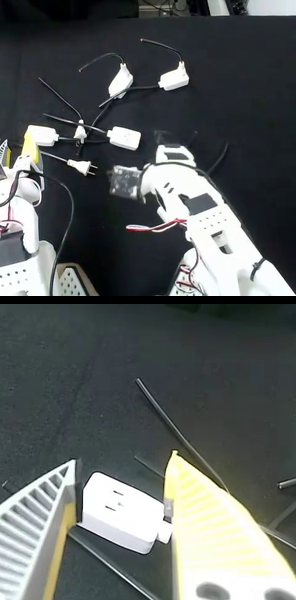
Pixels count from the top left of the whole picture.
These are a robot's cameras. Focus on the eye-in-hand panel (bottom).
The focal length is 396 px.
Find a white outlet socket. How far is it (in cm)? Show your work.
Position in the image: (118, 512)
Endpoints: (113, 542), (137, 489)
Span in the image = √((137 − 113)² + (542 − 489)²) = 58 px
Physical span ≈ 3.3 cm
Distance from the camera = focal length × physical span / span in the image = 396 × 3.3 / 58 = 22.5 cm
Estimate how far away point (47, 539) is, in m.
0.091
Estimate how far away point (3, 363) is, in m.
0.334
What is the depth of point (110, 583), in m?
0.217
